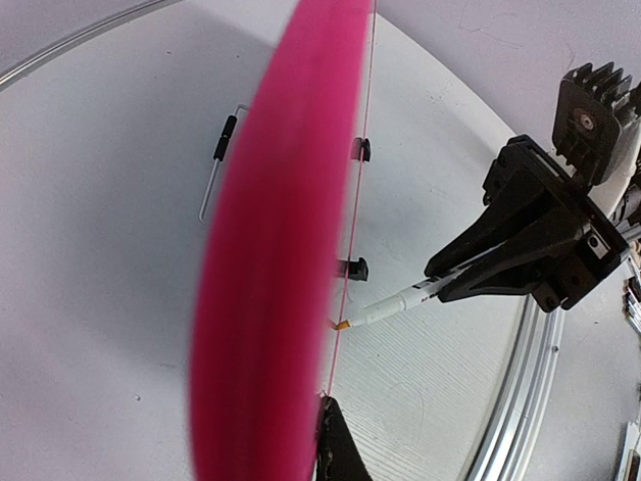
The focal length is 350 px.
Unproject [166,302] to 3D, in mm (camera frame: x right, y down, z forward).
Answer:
(-130, 53, 272)

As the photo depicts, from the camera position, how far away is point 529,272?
0.607 ft

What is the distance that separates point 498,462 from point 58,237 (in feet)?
1.738

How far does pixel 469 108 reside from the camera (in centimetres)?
60.8

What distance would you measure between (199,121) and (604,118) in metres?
0.365

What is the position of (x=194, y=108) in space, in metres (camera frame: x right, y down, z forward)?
(-0.143, -0.149, 0.358)

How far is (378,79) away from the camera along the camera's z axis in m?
0.519

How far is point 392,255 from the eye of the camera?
1.265ft

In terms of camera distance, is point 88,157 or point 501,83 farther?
point 501,83

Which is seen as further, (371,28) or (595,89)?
(371,28)

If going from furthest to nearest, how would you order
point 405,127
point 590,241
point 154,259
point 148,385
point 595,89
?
point 405,127
point 154,259
point 148,385
point 590,241
point 595,89

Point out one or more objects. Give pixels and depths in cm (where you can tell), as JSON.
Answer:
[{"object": "board", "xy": [268, 250]}, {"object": "marker", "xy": [396, 304], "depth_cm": 16.7}]

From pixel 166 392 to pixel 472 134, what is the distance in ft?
1.981

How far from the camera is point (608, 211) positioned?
0.167 meters

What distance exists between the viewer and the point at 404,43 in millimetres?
619

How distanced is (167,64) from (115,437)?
0.411m

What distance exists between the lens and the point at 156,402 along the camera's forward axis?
23.7cm

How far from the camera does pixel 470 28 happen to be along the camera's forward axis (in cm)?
57.9
